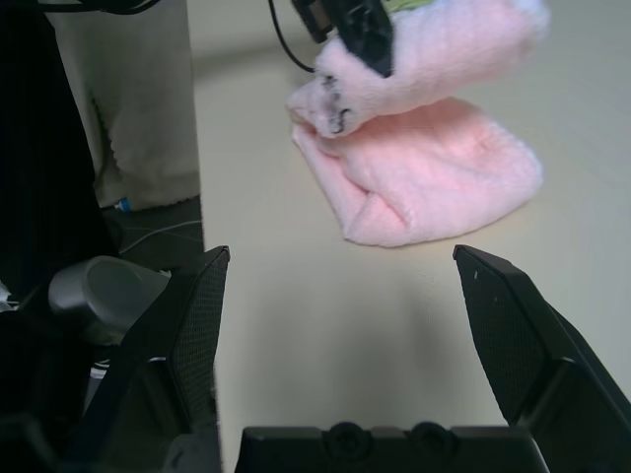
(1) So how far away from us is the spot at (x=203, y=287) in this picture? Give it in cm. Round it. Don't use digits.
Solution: Ten centimetres
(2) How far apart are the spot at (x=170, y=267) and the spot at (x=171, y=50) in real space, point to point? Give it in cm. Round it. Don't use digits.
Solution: Sixty-eight centimetres
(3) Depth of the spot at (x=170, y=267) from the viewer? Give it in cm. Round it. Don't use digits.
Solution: One hundred thirty centimetres
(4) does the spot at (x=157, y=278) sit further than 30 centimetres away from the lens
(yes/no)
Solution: Yes
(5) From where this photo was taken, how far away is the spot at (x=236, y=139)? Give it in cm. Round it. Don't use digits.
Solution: Thirty-five centimetres
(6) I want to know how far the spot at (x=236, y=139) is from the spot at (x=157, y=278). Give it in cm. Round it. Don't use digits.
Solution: Nineteen centimetres
